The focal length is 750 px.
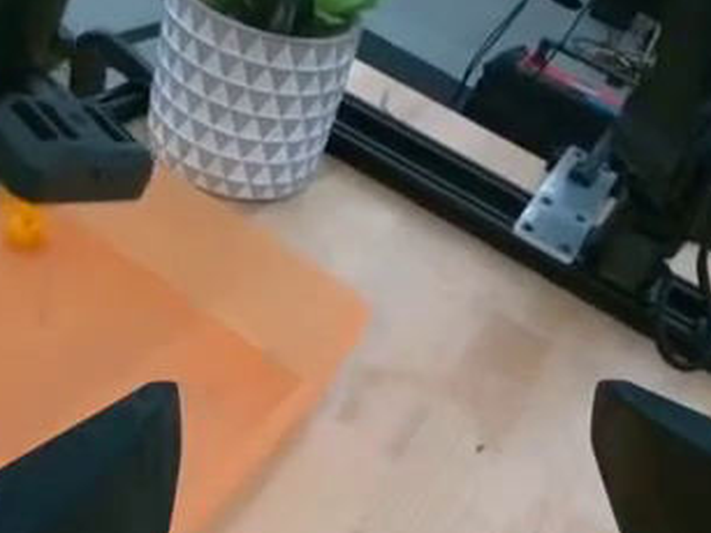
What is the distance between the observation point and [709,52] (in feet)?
1.455

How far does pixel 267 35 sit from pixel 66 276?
0.603 feet

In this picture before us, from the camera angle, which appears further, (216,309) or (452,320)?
(452,320)

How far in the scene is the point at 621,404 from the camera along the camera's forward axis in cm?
9.9

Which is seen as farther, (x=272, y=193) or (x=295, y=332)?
(x=272, y=193)

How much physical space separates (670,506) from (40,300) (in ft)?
1.231

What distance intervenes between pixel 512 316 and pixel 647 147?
0.141 meters

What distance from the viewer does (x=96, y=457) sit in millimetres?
78

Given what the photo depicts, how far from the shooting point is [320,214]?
0.546 metres

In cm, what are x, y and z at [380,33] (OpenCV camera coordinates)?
(9.8, -93.8, 305.8)

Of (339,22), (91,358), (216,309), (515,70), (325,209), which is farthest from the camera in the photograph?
(515,70)

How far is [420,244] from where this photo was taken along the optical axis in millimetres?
554

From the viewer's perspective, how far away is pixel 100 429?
0.087 m

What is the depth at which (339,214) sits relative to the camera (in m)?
0.554

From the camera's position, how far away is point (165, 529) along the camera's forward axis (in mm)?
98

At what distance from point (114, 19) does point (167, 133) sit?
2.186m

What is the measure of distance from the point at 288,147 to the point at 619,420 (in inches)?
16.80

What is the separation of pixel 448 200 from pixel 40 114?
0.384 meters

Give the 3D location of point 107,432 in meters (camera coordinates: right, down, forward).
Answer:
(-0.029, 0.019, 0.086)

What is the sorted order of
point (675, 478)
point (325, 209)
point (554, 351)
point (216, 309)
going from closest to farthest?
point (675, 478) < point (216, 309) < point (554, 351) < point (325, 209)

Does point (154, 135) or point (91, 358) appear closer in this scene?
point (91, 358)

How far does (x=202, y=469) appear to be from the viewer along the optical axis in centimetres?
35.5

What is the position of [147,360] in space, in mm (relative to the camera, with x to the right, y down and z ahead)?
(-111, 50, 393)
